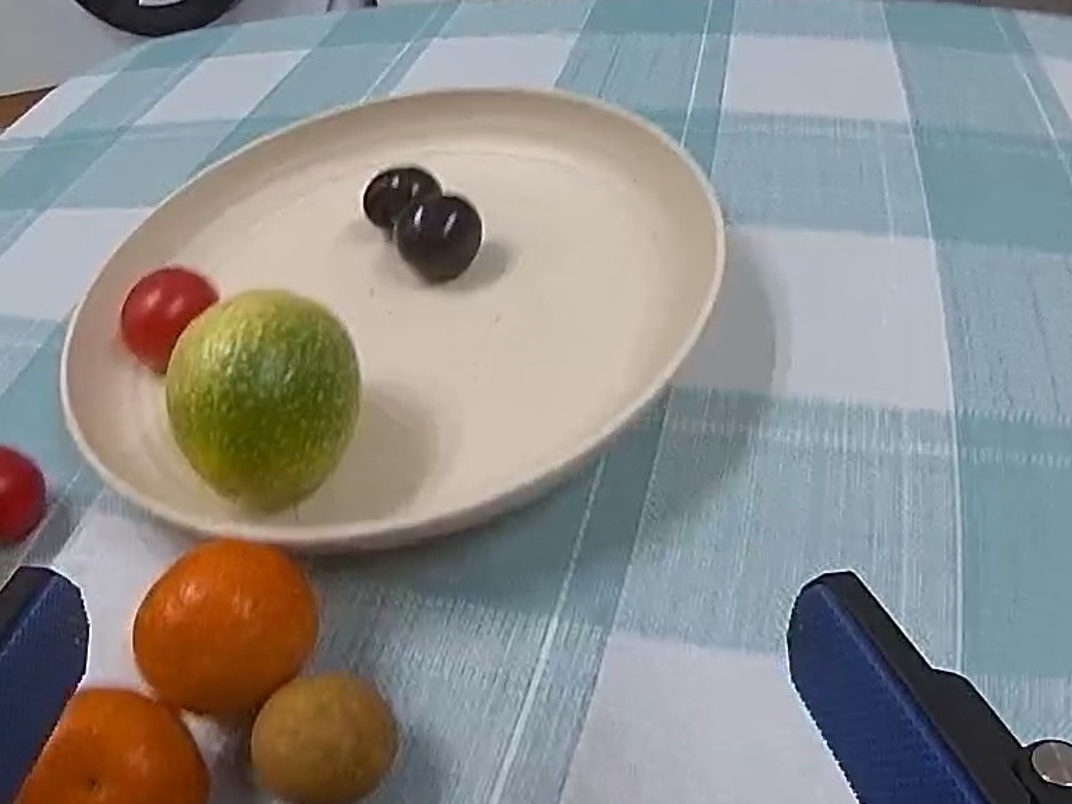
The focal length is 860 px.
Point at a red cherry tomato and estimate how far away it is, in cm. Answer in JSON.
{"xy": [162, 303], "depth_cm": 24.6}
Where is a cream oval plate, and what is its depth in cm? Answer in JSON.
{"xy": [494, 379], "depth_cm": 22.9}
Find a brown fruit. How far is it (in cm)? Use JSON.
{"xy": [325, 736], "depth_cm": 14.1}
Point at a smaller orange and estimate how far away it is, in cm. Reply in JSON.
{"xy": [231, 616], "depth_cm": 15.1}
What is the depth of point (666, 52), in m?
0.36
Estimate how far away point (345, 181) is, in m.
0.31
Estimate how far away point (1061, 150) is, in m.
0.25
